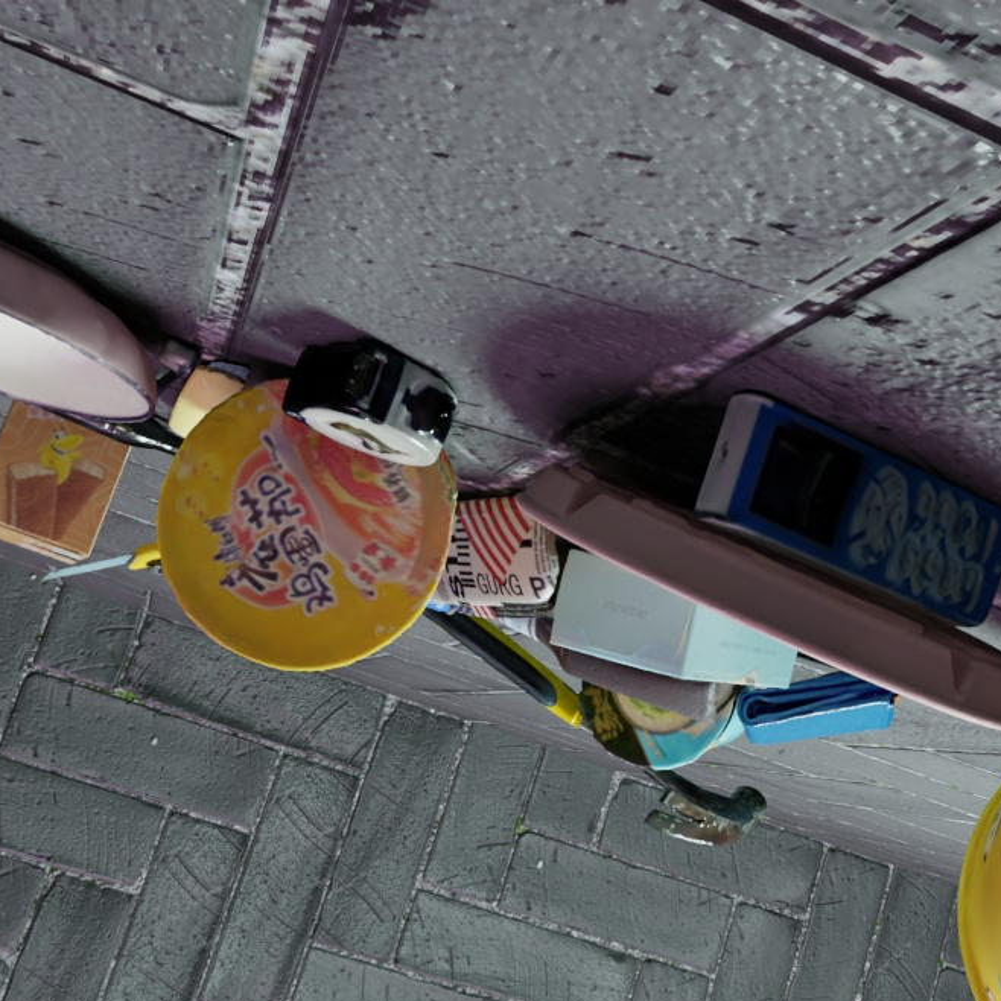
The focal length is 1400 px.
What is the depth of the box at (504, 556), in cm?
81.3
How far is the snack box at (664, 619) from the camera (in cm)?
74.4
